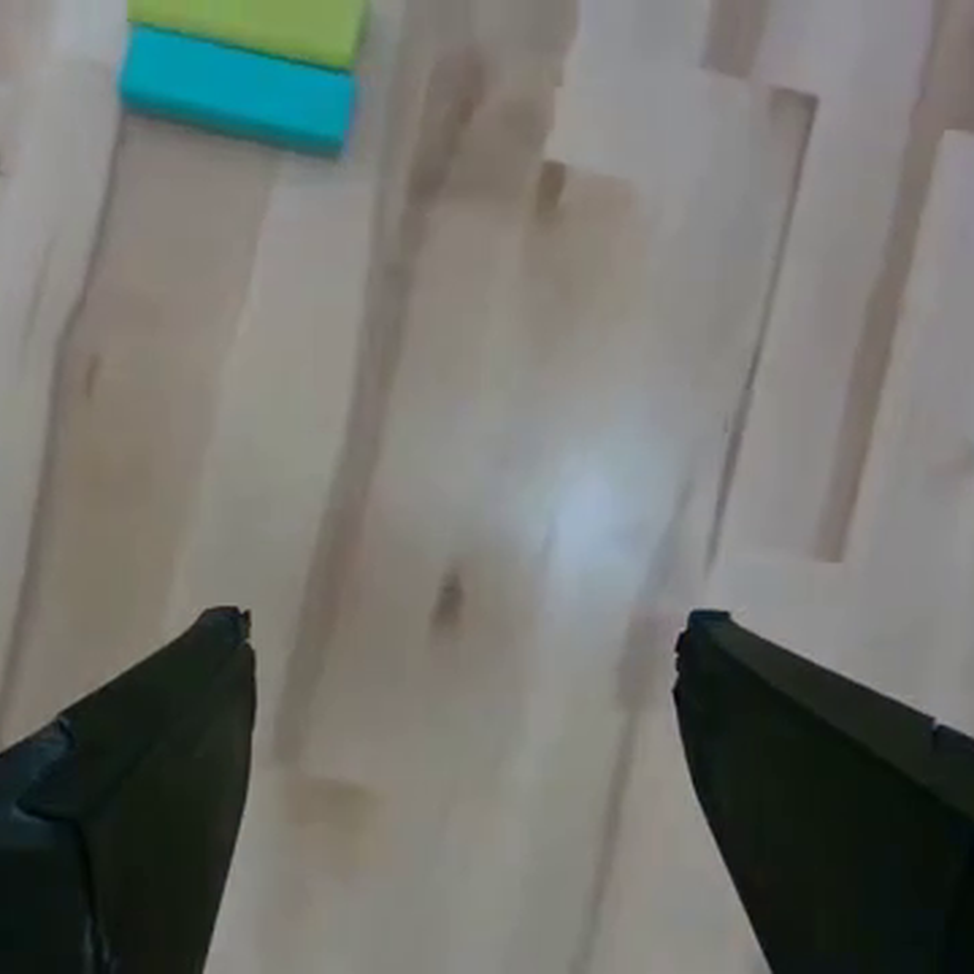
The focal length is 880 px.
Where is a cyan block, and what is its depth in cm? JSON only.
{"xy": [228, 90], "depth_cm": 28.6}
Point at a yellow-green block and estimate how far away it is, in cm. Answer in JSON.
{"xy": [323, 41], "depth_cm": 28.6}
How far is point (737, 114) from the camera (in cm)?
29.9
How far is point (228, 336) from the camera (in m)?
0.299
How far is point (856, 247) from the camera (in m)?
0.299
